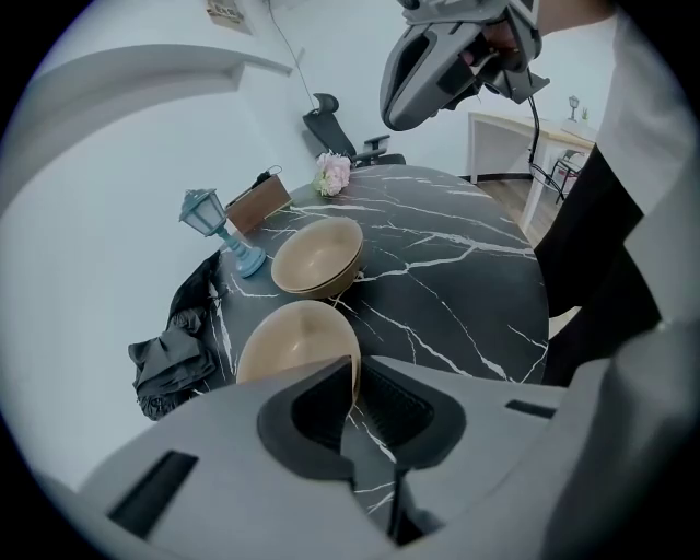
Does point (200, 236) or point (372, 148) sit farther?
point (372, 148)

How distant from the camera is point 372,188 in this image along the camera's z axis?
1.177ft

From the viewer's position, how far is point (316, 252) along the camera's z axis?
0.238 m

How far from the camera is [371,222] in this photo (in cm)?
27.4

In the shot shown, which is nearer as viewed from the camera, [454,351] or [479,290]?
[454,351]

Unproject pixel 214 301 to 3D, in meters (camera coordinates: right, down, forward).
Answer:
(-0.296, 0.052, 0.292)

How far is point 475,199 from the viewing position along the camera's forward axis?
0.231 m

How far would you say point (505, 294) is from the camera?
0.133 meters

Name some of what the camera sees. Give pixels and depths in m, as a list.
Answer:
- bowl (296, 340): 0.160 m

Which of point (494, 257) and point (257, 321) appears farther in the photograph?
point (257, 321)

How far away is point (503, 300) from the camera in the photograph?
0.431ft

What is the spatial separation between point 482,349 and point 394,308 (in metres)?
0.093

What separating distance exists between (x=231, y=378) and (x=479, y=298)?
1.032ft

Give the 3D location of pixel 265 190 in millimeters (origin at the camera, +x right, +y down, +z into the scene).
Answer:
(-270, -267, 440)

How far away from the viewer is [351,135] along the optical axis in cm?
123.8

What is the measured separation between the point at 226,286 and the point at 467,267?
1.423 ft

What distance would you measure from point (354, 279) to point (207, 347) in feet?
0.923

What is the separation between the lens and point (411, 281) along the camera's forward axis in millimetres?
181
